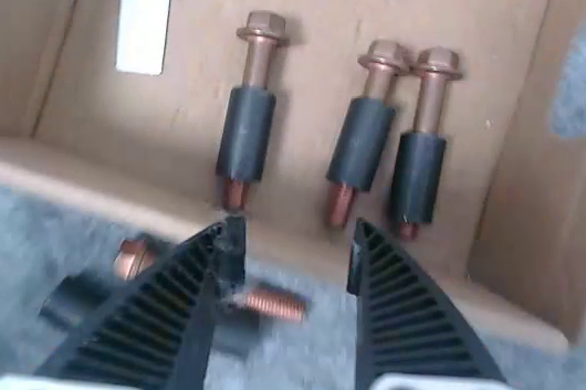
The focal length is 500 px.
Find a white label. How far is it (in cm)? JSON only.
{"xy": [144, 8], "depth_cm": 19.6}
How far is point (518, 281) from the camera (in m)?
0.18
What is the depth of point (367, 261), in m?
0.11
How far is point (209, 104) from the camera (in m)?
0.20
